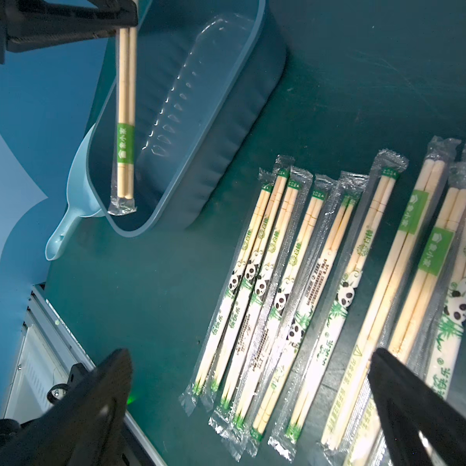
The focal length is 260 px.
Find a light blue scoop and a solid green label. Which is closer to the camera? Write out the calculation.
Light blue scoop: at (80, 196), depth ≈ 40.1 cm
Solid green label: at (419, 196), depth ≈ 17.6 cm
Comparison: 17.6 < 40.1
Answer: solid green label
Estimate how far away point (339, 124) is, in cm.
21.4
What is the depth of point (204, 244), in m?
0.28
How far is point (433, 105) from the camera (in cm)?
17.9
